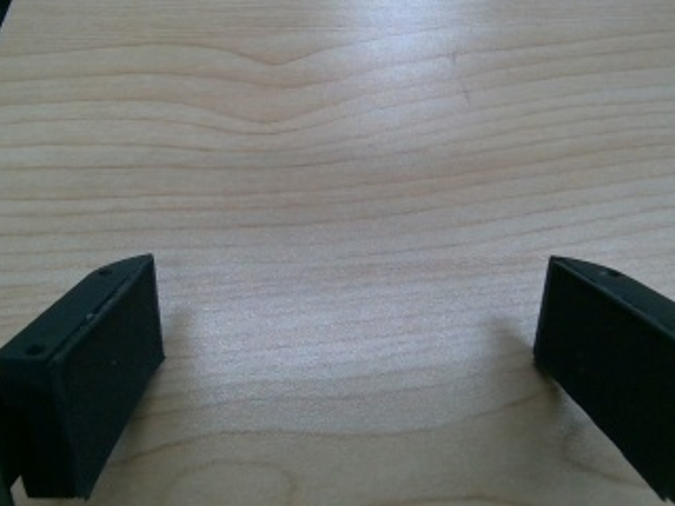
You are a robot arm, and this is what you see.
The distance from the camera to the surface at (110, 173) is 119 millimetres.
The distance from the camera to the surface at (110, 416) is 68 millimetres.
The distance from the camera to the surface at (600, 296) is 76 millimetres.
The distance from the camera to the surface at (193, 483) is 86 millimetres.
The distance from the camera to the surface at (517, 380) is 100 millimetres.
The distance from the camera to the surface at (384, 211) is 119 millimetres.
